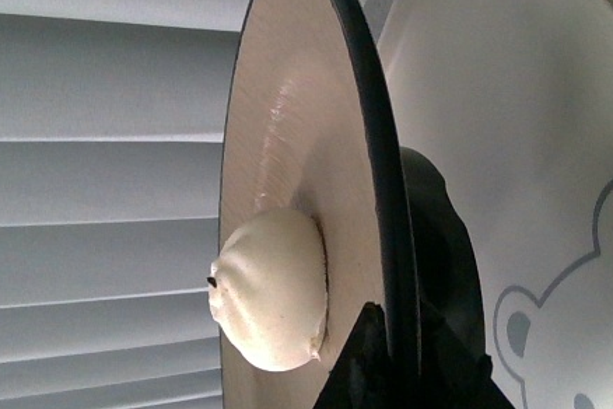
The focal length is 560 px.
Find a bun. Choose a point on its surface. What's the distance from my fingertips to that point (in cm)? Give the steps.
Where the fingertips would meet: at (380, 319), depth ≈ 10.0 cm
Bun: at (269, 287), depth ≈ 17.4 cm
Ahead = object depth - fingertip depth = 17.4 - 10.0 = 7.4 cm
Right of the fingertips ≈ -2.9 cm
Down from the fingertips ≈ 0.7 cm
Distance = √(ahead² + right² + down²) = √(7.4² + (-2.9)² + 0.7²) = 8.0 cm
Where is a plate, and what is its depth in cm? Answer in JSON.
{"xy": [309, 132], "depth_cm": 18.7}
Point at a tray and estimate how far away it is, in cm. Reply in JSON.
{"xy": [546, 188], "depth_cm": 18.0}
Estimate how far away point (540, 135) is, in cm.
18.3
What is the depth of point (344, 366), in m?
0.08
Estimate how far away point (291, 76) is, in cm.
18.8
